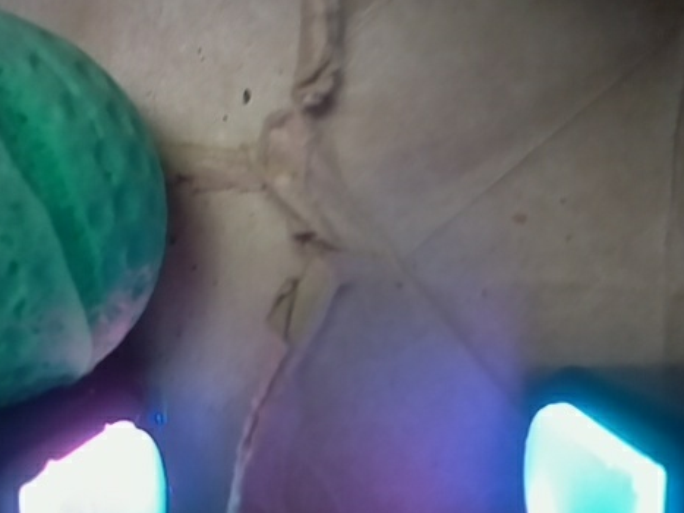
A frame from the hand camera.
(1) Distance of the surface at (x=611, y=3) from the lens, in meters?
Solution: roughly 0.083 meters
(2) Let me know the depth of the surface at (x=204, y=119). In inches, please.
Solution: roughly 3.2 inches
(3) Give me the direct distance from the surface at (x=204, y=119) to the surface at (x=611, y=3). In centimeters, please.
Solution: roughly 7.4 centimeters
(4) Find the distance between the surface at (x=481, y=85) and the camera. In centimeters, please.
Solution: roughly 8.3 centimeters
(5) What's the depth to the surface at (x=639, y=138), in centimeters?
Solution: roughly 8.4 centimeters
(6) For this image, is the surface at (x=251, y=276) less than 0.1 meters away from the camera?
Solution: yes
